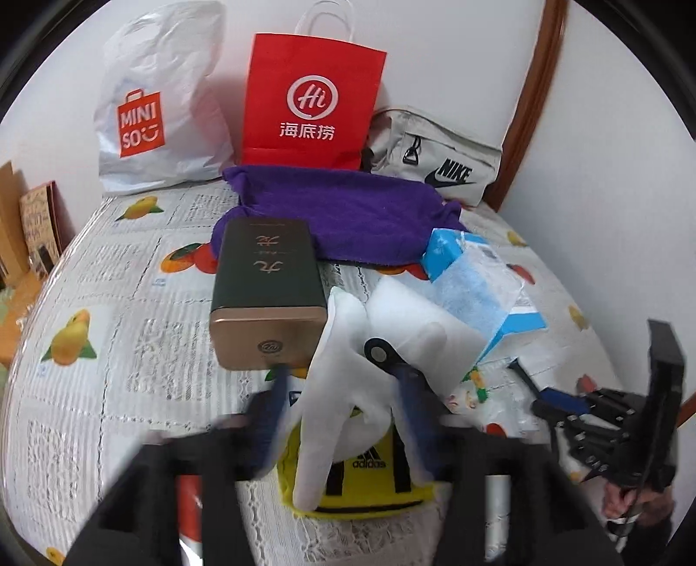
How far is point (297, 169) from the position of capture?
0.40 m

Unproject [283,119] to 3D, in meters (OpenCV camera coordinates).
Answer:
(-0.103, -0.315, 0.375)

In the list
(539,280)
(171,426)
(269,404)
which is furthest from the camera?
(539,280)

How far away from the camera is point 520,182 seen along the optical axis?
2.058ft

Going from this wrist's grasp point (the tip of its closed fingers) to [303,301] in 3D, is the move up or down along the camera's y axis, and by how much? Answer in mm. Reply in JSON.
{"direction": "up", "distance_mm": 35}

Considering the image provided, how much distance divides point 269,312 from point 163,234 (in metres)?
0.24

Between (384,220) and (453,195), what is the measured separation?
267 mm

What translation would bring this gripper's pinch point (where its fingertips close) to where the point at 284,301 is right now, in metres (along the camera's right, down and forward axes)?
(-0.037, -0.035, 0.038)

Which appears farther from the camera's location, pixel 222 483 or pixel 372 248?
pixel 372 248

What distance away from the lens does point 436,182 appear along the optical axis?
0.51 m

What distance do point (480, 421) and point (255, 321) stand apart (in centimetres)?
20.5

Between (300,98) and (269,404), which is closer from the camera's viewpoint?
(269,404)

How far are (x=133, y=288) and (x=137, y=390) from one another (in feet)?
0.39

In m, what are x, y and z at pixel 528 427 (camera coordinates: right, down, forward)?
(0.190, 0.129, 0.204)

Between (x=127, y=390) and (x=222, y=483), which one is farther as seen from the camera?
(x=127, y=390)

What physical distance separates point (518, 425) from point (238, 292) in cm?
27.9

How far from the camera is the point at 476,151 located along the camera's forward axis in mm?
498

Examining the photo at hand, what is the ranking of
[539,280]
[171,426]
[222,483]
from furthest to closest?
[539,280]
[171,426]
[222,483]

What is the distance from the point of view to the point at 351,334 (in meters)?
0.16

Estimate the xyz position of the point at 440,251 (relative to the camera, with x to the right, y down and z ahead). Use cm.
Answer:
(11.3, -5.9, 29.2)

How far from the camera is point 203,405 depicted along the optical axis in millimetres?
164

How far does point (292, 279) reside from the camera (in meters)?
0.18

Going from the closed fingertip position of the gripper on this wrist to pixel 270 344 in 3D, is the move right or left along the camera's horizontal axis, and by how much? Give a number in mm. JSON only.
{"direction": "left", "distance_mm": 49}

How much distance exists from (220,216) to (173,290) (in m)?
0.14

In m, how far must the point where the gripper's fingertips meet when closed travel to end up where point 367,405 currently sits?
0.02

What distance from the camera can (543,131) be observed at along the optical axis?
0.49 metres

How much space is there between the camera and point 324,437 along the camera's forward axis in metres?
0.12
